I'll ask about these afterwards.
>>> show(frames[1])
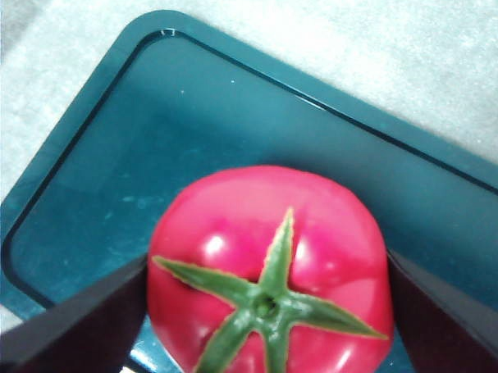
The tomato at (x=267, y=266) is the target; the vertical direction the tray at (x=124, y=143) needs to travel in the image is down.
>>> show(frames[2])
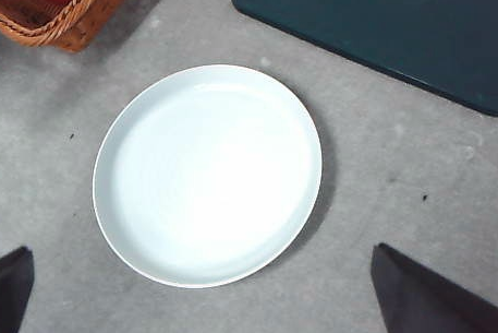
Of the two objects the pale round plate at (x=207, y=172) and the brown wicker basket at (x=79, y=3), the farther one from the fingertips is the brown wicker basket.
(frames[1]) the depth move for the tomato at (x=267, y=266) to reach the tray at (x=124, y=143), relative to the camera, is farther
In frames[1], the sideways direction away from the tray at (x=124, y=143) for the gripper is right.
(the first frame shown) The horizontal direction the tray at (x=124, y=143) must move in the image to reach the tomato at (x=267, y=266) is right.
